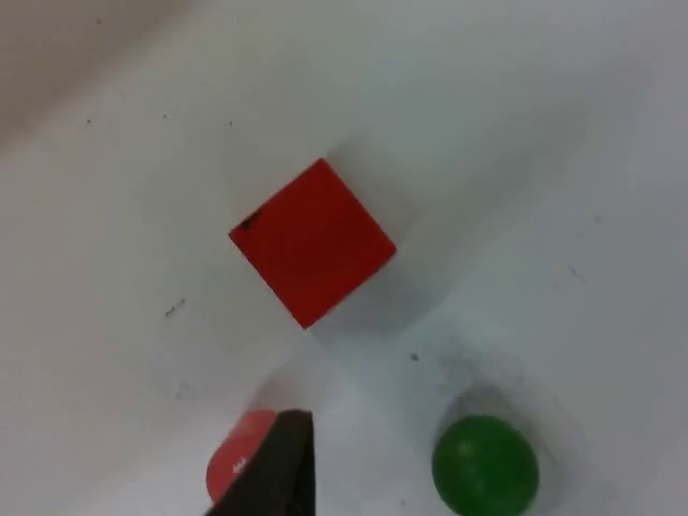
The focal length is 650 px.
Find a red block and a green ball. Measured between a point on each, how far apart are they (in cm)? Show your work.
Red block: pixel (312, 241), depth ≈ 25.4 cm
Green ball: pixel (486, 473), depth ≈ 26.1 cm
Difference across the image ≈ 11.5 cm
Depth difference = 26.1 - 25.4 = 0.7 cm
Distance = sqrt(difference across the image^2 + depth difference^2) = sqrt(11.5^2 + 0.7^2) = 11.5 cm
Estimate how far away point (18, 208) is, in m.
0.302
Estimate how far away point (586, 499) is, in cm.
30.0
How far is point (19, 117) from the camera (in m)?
0.305
